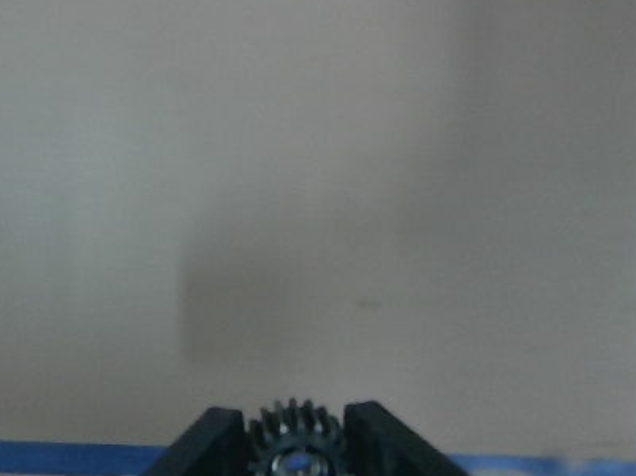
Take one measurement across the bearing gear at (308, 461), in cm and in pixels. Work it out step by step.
True size ≈ 1.7 cm
Endpoints: (251, 473), (344, 454)
Apparent size = √((344 − 251)² + (473 − 454)²) = 95 px
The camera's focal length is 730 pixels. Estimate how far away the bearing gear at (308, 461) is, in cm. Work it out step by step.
Distance from the camera = focal length × true size / apparent size = 730 × 1.7 / 95 = 13.1 cm
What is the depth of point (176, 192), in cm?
20.9
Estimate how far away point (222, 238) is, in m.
0.211
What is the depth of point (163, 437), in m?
0.215
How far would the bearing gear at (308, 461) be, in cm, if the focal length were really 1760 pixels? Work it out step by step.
Distance from the camera = focal length × true size / apparent size = 1760 × 1.7 / 95 = 31.5 cm
